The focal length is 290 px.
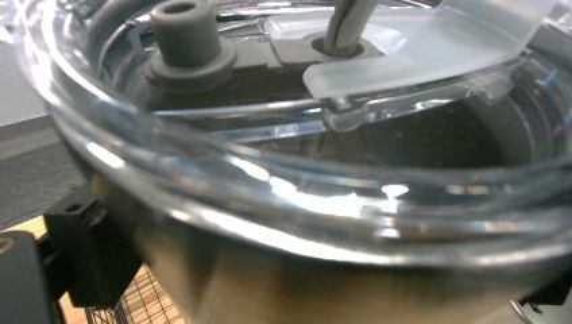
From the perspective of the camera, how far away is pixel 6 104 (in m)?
1.29

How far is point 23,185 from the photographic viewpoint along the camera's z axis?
116.8 centimetres

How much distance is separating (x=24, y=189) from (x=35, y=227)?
111.2cm

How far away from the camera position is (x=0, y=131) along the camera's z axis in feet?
4.37

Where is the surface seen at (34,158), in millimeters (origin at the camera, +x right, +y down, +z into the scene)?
(-1107, -16, 1277)

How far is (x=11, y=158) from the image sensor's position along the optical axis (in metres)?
1.27

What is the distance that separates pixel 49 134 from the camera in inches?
55.09

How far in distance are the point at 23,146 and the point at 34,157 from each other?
115mm

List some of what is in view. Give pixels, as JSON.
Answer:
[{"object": "steel tumbler", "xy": [283, 284]}, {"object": "clear plastic lid", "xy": [290, 196]}, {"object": "grey rubber plug", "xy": [185, 37]}]

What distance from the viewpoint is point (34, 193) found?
114.1cm

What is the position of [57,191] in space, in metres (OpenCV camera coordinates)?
(-0.909, 0.114, 1.154)

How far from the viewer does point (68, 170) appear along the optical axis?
1234mm

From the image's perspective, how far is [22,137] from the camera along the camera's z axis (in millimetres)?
1376
